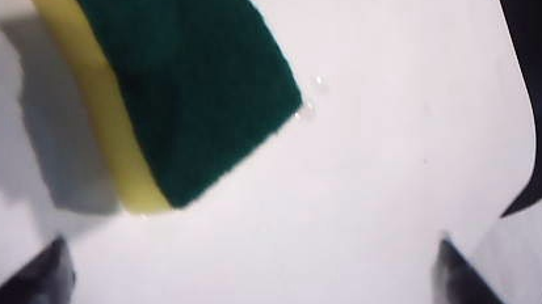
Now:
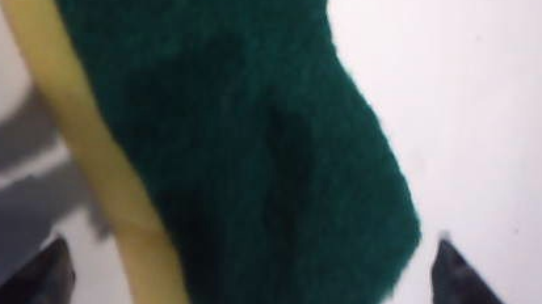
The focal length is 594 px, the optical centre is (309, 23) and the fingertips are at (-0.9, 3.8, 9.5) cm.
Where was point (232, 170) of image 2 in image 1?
[148, 20]
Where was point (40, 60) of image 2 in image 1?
out of view
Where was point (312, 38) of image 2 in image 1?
out of view
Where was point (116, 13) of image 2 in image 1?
out of view
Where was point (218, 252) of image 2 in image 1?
[142, 68]
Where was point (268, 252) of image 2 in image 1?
[177, 76]
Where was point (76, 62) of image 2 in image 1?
out of view
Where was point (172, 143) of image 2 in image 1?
out of view
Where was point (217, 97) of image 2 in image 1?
out of view
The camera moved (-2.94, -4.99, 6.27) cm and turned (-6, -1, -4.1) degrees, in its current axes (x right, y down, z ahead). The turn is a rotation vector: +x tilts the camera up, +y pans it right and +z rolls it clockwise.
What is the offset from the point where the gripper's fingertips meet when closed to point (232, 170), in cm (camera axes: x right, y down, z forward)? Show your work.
Same point in image 1: (148, 20)
Lens distortion: small
Corrected for the turn = (148, 20) rotated by (6, 1, 4.1) degrees = (161, -53)
Disparity in y = -53 - 170 = -223 px
Pixels from centre = -53 - 23 = -76 px
Depth = (focal length * move down - pixels from centre * move ahead) / disparity = (594 * (-4.99) - (-76) * 6.27) / (-223) = (-2964.06 - (-476.52)) / (-223) = -2487.54 / (-223) = 11.2 cm
Right of the camera = (x - centre x) * depth / focal length = (232 - 309) * 11.2 / 594 = -1.5 cm
Down from the camera = (y - centre y) * depth / focal length = (170 - 23) * 11.2 / 594 = 2.8 cm
From the fingertips = (right, down, depth) - fingertips = (-1.5, 2.8, 11.2) - (-0.9, 3.8, 9.5) = (-0.6, -1.0, 1.7) cm
Is that point where the fingertips would close? no
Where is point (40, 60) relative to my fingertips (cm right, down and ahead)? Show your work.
Same point in image 1: out of view, so can't triangulate
Estimated depth: about 10.6 cm
Right of the camera = (x - centre x) * depth / focal length = (40 - 309) * 10.6 / 594 = -4.8 cm
Down from the camera = (y - centre y) * depth / focal length = (60 - 23) * 10.6 / 594 = 0.7 cm
From the fingertips = (right, down, depth) - fingertips = (-4.8, 0.7, 10.6) - (-0.9, 3.8, 9.5) = (-3.9, -3.1, 1.1) cm
Is that point where the fingertips would close? no
